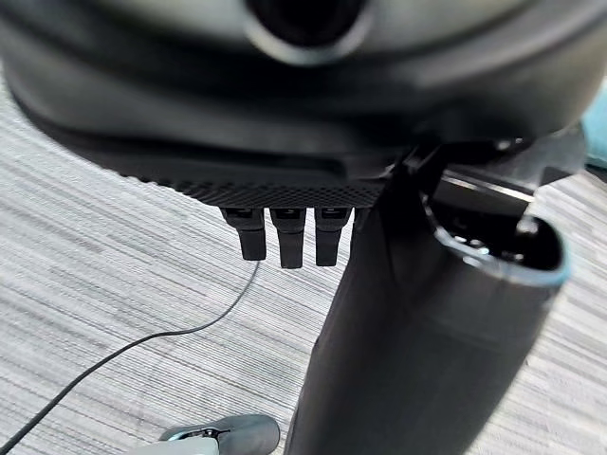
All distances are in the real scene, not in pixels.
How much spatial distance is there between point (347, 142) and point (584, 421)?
1.127 metres

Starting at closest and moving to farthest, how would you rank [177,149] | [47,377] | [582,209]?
[177,149] → [47,377] → [582,209]

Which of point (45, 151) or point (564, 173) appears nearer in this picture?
point (564, 173)

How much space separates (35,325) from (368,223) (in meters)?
0.694

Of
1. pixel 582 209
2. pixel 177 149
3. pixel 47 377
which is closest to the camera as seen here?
pixel 177 149

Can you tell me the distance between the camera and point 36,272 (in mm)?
534

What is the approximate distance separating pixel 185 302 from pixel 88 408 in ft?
0.744

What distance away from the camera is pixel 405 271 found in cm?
6.3

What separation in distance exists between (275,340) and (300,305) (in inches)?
3.52

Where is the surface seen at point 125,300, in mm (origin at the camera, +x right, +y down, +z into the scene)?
(-369, 118, 555)

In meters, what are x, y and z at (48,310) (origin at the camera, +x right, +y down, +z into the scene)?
(-0.489, 0.131, 0.522)

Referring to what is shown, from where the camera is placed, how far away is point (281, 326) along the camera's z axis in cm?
61.4

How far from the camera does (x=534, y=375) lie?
0.755 metres

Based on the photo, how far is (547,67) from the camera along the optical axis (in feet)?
0.147

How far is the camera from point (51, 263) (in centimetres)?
54.3

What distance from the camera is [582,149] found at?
63 mm

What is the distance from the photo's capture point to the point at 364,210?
0.100m

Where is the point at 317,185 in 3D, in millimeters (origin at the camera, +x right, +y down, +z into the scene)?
(0, -14, 77)

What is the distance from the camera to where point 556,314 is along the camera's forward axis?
84.3 centimetres

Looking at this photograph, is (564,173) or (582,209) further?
(582,209)

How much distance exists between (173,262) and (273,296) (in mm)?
219
